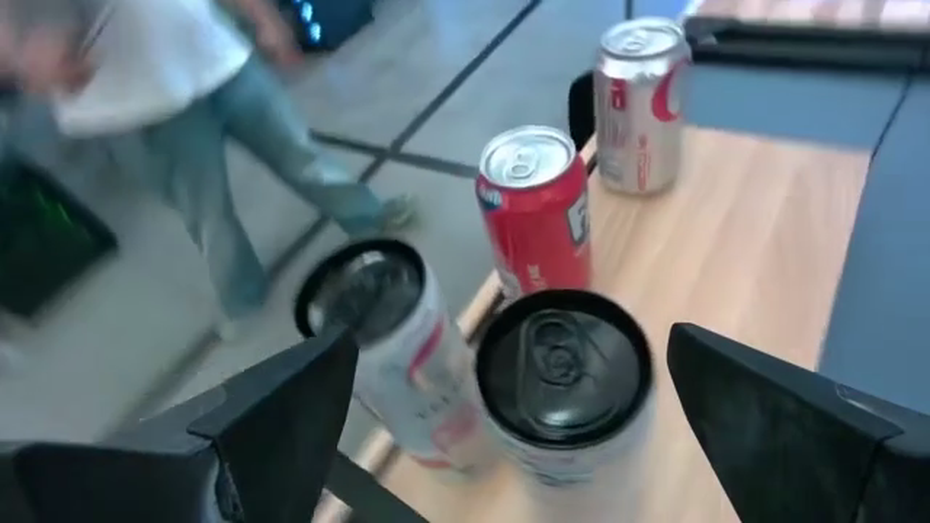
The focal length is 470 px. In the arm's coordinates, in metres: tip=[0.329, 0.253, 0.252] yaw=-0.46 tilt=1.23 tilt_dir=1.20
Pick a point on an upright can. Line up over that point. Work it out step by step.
Upright can: pixel (560, 384)
Where the gripper would land: (539, 431)
Error right in the image ≈ 0.009 m
Error up in the image ≈ 0.012 m
Image right, in the arm's axes = (cos(yaw), sin(yaw)) = (cos(-0.46), sin(-0.46)) = (0.896, -0.444)
Image up, in the arm's axes = (-sin(yaw), cos(yaw)) = (0.444, 0.896)
Move = error right × image right + error up × image up = 0.009 × (0.896, -0.444) + 0.012 × (0.444, 0.896) = (0.013, 0.007) m
Goal = tip + move = (0.329, 0.253) + (0.013, 0.007) = (0.342, 0.260) m
Distance to move = √(0.013² + 0.007²) = 0.015 m
Lined up before the move (within 0.02 m)? 0.015 < 0.02, so yes
